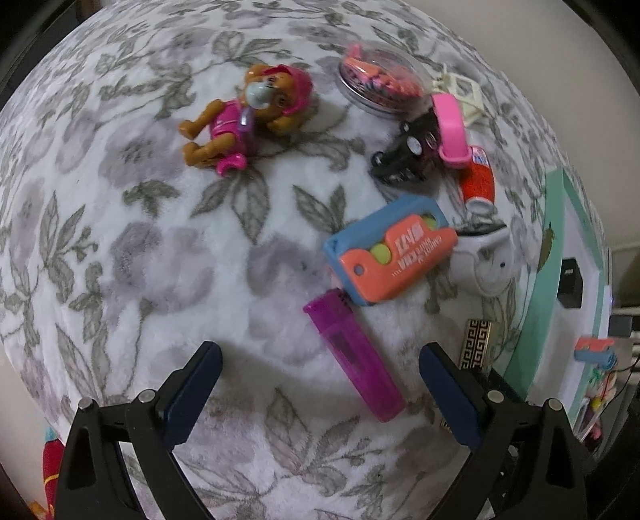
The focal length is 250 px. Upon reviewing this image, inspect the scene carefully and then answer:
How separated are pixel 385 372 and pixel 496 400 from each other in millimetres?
64

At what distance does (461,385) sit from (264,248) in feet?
0.350

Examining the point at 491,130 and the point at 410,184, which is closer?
the point at 410,184

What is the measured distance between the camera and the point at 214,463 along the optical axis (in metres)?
0.094

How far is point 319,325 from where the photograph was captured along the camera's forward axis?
11.4 cm

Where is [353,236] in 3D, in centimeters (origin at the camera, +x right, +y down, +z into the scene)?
(1.6, -1.1, 11.5)

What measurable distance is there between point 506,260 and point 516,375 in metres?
0.093

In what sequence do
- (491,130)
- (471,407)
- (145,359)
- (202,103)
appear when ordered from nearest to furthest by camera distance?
(471,407) < (145,359) < (202,103) < (491,130)

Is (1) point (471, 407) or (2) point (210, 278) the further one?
(2) point (210, 278)

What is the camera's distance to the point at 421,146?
118 mm

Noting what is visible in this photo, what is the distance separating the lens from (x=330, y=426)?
113mm

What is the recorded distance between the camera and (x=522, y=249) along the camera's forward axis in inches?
6.67

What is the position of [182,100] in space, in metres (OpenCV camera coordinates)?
(-0.092, -0.110, 0.123)

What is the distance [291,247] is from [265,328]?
0.043 metres

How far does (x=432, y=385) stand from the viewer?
0.298 feet

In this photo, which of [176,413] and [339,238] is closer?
[176,413]

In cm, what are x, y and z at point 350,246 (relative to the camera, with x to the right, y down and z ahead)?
(1.4, -0.6, 11.2)

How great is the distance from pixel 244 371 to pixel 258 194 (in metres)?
0.090

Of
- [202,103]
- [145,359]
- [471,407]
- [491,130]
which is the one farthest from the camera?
[491,130]

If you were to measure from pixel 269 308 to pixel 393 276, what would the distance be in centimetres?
6.1

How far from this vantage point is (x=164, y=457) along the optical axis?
0.122 ft

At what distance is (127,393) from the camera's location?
0.297ft

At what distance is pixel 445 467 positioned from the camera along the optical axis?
0.123 meters
